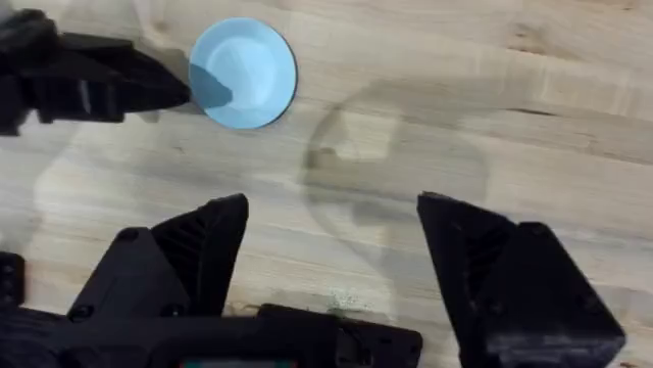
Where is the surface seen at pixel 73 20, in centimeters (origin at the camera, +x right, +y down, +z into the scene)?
(-27.8, -17.1, 40.3)

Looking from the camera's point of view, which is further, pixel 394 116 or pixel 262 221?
pixel 262 221

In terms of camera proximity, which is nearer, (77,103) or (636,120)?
(77,103)

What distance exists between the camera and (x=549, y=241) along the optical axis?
139 mm

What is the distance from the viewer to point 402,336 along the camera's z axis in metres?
0.440

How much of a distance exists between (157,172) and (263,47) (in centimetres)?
18.7

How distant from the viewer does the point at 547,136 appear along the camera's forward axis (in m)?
0.400

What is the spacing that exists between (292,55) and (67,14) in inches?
9.77

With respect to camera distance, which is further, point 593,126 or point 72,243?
point 72,243

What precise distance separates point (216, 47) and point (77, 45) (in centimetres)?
13.5

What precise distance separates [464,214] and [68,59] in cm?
28.7

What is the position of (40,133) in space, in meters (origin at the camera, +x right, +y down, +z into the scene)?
(-0.334, -0.052, 0.428)

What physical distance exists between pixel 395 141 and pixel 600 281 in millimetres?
288

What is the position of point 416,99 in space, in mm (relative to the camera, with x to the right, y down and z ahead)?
(92, -85, 400)

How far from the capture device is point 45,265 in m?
0.459

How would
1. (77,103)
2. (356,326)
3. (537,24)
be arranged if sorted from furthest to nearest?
(356,326) → (537,24) → (77,103)

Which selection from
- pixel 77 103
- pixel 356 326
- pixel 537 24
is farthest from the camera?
pixel 356 326

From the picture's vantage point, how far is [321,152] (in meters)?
0.416

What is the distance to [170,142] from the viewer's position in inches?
16.64

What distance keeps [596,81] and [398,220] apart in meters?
0.251

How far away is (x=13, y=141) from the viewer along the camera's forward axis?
1.416 ft

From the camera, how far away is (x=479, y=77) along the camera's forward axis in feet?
1.287

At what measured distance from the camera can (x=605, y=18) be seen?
37.5 centimetres
